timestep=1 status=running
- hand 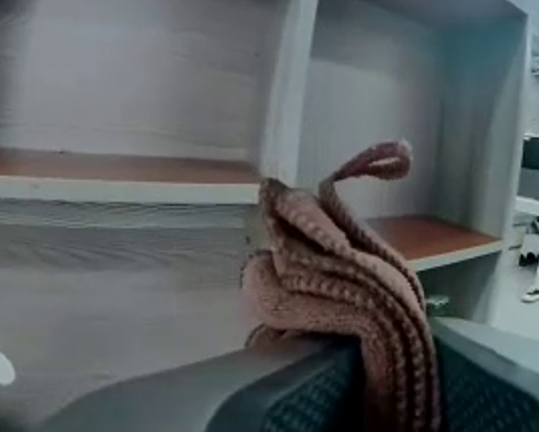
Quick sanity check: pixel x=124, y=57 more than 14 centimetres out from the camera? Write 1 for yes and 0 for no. 1
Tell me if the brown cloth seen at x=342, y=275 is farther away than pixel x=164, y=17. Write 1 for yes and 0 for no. 0
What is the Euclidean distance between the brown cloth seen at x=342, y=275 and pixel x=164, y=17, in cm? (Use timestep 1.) Close to 29.9 centimetres.
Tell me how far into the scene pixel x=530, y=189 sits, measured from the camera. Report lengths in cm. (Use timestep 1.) 171.8 centimetres from the camera.
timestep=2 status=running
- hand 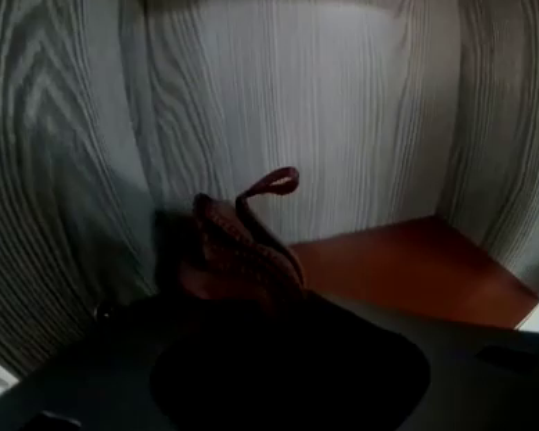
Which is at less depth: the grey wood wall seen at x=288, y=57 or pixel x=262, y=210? The grey wood wall seen at x=288, y=57 sits closer.
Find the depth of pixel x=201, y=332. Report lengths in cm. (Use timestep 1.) I'd estimate 35.8 centimetres.
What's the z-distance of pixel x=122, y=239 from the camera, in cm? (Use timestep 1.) Somewhere near 31.6 centimetres.
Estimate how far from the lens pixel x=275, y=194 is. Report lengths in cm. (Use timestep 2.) 16.6 centimetres.
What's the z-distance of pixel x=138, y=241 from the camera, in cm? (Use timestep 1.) About 32.0 centimetres from the camera.
